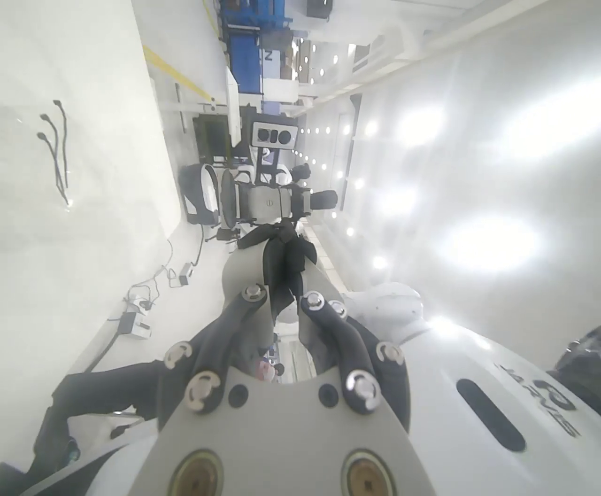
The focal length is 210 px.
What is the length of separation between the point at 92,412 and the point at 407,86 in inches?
247.10

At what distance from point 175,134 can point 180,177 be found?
424mm

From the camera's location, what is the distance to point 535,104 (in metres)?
2.95

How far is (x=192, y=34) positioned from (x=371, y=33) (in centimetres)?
419.5

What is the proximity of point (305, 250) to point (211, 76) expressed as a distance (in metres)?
4.94

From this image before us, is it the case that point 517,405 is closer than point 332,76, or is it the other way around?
point 517,405

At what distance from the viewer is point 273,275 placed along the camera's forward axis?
11.6 centimetres

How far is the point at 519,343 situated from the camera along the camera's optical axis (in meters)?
3.02

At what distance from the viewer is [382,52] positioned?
4.60 m

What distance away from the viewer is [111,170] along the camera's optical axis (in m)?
0.33

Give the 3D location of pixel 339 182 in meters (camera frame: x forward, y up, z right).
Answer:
(6.030, 1.829, 1.464)

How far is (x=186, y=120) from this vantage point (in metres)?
2.48

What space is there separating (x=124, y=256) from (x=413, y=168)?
5130 mm

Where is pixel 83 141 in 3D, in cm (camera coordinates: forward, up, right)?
(27.9, 14.0, -27.3)

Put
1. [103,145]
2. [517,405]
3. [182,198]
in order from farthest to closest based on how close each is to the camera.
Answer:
[182,198] > [103,145] > [517,405]

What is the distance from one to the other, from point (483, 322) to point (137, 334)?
4.62m

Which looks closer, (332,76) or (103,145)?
(103,145)

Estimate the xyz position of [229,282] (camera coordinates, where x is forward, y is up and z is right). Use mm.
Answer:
(111, -19, -32)

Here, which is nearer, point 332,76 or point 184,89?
point 184,89

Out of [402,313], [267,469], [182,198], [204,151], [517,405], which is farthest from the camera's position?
[204,151]

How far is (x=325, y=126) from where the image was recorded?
6423 mm

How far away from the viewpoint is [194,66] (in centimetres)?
282.5

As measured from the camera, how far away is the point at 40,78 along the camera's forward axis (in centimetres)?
22.6
